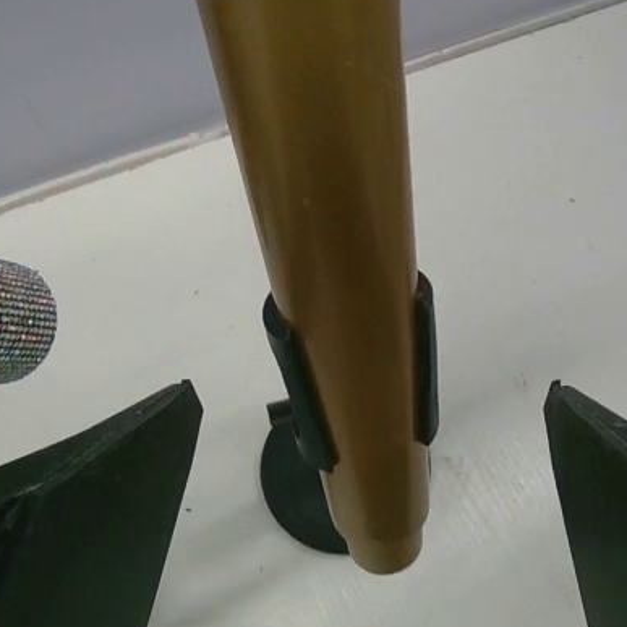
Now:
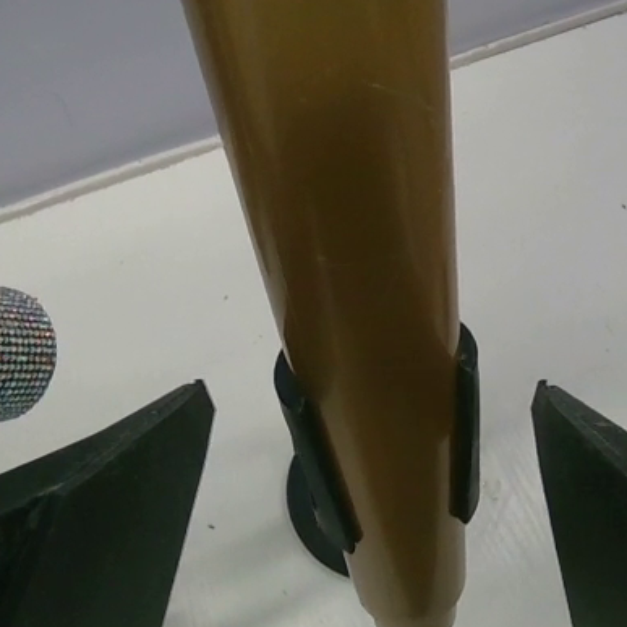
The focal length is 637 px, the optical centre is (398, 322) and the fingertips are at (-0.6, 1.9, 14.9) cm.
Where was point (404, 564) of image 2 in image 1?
[375, 487]
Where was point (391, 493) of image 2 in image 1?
[363, 415]
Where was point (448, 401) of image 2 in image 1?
[410, 331]
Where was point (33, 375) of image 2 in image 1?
[37, 337]
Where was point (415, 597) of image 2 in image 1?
[385, 520]
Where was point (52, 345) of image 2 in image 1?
[53, 312]
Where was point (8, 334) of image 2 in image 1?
[17, 299]
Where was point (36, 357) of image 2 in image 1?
[40, 321]
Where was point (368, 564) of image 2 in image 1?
[345, 485]
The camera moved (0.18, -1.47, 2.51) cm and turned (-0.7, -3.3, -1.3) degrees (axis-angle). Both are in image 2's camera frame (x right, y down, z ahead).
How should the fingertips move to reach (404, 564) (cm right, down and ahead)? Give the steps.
Same point in image 1: (375, 487)
Lens distortion: small
Without the rotation = (375, 487) rotated by (0.7, 3.3, 1.3) degrees = (408, 478)
Shift in y = 478 - 564 = -86 px
Pixels from centre = 478 - 322 = 156 px
Depth = (focal length * move down - pixels from centre * move ahead) / shift = (637 * (-1.47) - 156 * 2.51) / (-86) = (-936.39 - 391.56) / (-86) = -1327.95 / (-86) = 15.4 cm
Right of the camera = (x - centre x) * depth / focal length = (404 - 398) * 15.4 / 637 = 0.1 cm
Down from the camera = (y - centre y) * depth / focal length = (564 - 322) * 15.4 / 637 = 5.9 cm
Offset = (right, down, depth) - fingertips = (0.1, 5.9, 15.4) - (-0.6, 1.9, 14.9) = (0.7, 4.0, 0.5) cm
Would closing now pinch that exact spot? no
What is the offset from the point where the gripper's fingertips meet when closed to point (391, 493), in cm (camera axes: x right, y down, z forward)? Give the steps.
Same point in image 1: (363, 415)
Lens distortion: small
Without the rotation = (363, 415) rotated by (0.7, 3.3, 1.3) degrees = (398, 407)
Shift in y = 407 - 493 = -86 px
Pixels from centre = 407 - 322 = 85 px
Depth = (focal length * move down - pixels from centre * move ahead) / shift = (637 * (-1.47) - 85 * 2.51) / (-86) = (-936.39 - 213.35) / (-86) = -1149.74 / (-86) = 13.4 cm
Right of the camera = (x - centre x) * depth / focal length = (391 - 398) * 13.4 / 637 = -0.1 cm
Down from the camera = (y - centre y) * depth / focal length = (493 - 322) * 13.4 / 637 = 3.6 cm
Offset = (right, down, depth) - fingertips = (-0.1, 3.6, 13.4) - (-0.6, 1.9, 14.9) = (0.5, 1.7, -1.5) cm
Would closing now pinch that exact spot? yes
